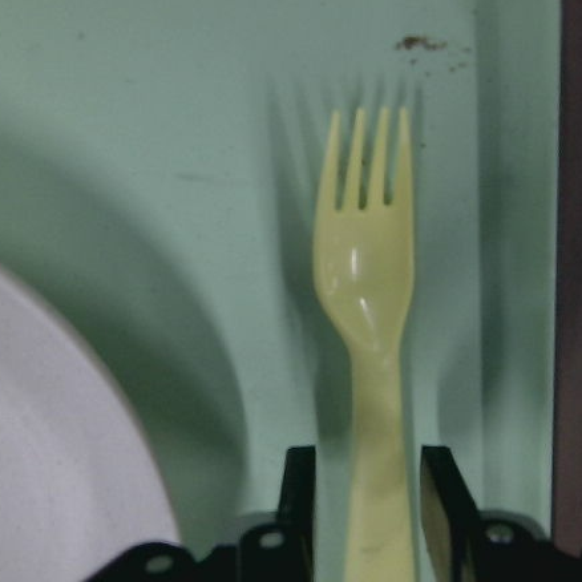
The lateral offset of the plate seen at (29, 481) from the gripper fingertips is 0.090 metres left.
